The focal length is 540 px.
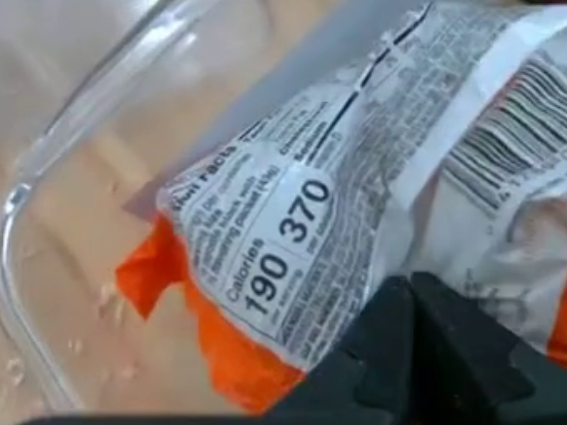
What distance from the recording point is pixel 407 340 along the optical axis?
74mm

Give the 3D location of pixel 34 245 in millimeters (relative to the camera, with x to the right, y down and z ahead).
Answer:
(-95, 13, 222)

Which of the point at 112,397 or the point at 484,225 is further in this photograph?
the point at 112,397

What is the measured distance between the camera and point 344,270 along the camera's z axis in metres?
0.096

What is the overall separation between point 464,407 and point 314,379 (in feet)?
0.069

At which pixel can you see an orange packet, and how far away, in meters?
[527, 165], 0.091 meters

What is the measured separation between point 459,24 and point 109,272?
0.505 feet

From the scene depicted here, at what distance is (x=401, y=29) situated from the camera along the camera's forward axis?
117 millimetres

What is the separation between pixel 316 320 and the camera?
9.5 cm

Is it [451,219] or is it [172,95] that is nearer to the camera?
[451,219]

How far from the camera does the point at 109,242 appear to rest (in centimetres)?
21.3

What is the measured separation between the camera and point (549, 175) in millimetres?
88

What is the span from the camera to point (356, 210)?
0.100 m

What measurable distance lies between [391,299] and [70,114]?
186mm

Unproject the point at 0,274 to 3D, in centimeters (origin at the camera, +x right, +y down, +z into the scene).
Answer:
(-10.8, 2.4, 22.4)

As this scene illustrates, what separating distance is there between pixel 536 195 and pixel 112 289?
16.2 cm

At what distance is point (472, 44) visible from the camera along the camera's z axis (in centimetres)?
10.5

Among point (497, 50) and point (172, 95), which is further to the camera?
point (172, 95)
